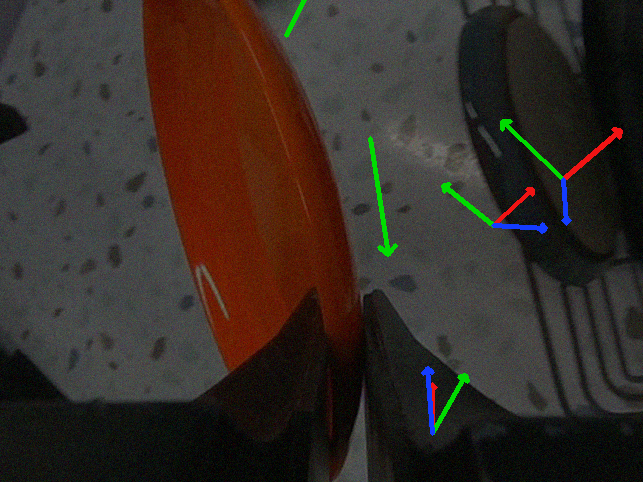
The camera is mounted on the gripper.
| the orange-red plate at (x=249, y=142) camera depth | 180 mm |
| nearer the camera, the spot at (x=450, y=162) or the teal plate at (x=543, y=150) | The teal plate at (x=543, y=150) |
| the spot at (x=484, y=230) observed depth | 373 mm |
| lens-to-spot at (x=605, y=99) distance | 284 mm |
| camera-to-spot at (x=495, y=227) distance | 369 mm |
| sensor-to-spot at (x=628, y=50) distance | 224 mm |
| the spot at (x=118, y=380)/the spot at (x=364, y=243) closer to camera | The spot at (x=364, y=243) |
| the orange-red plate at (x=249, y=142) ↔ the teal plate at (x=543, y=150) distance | 130 mm |
